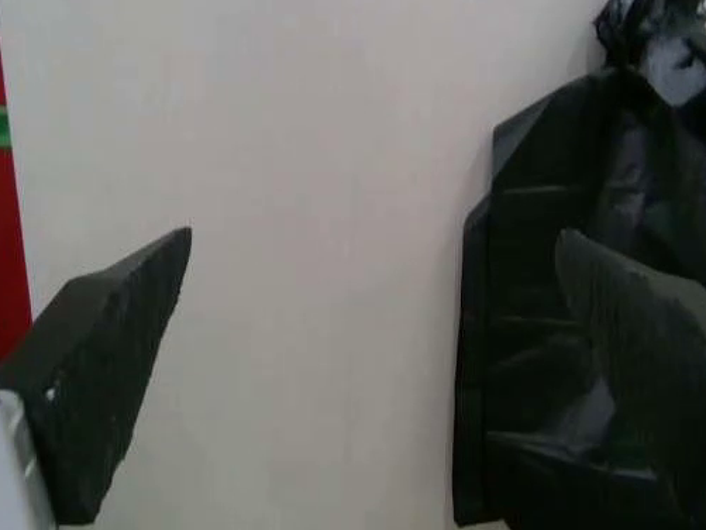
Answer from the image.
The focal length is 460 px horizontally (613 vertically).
estimated depth of point (261, 276) = 467 millimetres
estimated depth of point (616, 467) = 452 millimetres
point (226, 195) distance from lens = 447 millimetres
point (233, 237) distance from lens = 457 millimetres
point (23, 14) camera depth = 403 millimetres
